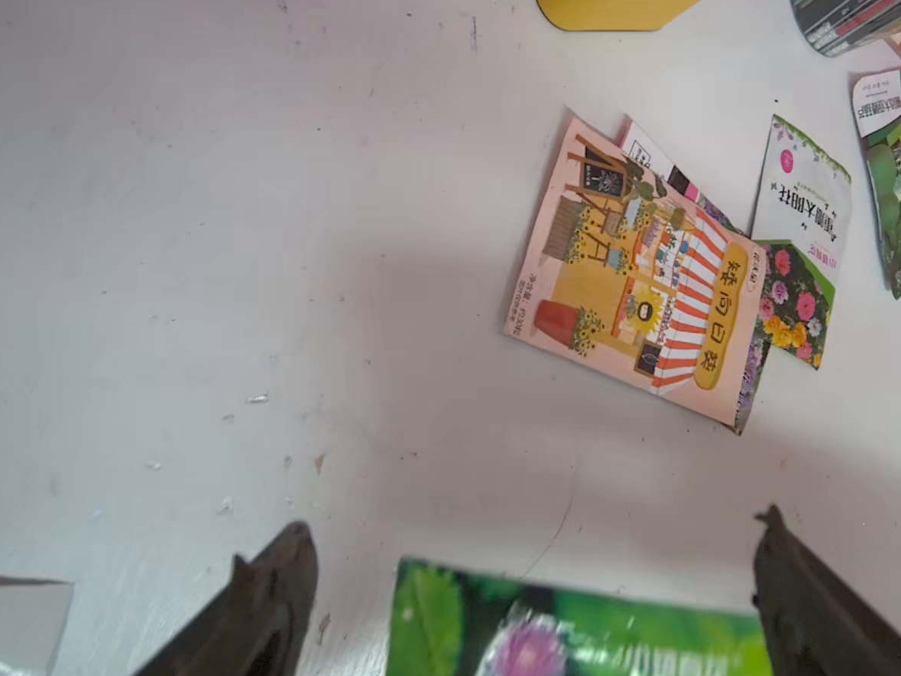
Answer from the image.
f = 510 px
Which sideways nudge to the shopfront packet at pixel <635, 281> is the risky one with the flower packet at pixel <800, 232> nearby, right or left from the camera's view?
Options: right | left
right
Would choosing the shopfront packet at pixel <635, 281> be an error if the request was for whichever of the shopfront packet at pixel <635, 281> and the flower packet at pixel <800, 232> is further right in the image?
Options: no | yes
yes
